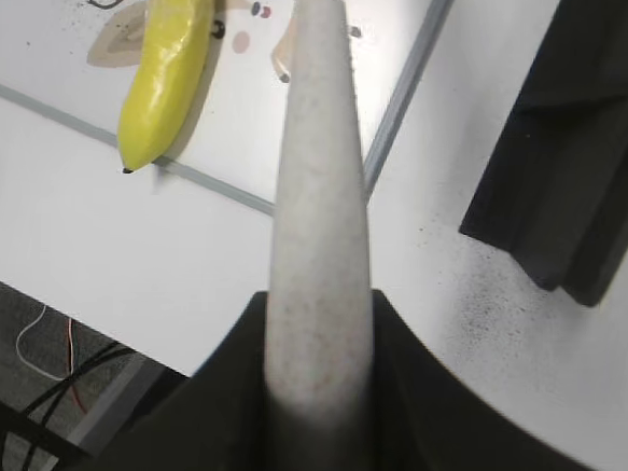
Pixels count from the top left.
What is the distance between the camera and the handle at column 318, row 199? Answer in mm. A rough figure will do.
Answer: about 93 millimetres
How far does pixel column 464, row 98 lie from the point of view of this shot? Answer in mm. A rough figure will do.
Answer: about 298 millimetres
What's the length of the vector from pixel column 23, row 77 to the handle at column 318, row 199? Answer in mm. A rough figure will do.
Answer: about 354 millimetres
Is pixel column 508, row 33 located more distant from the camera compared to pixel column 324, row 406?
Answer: yes
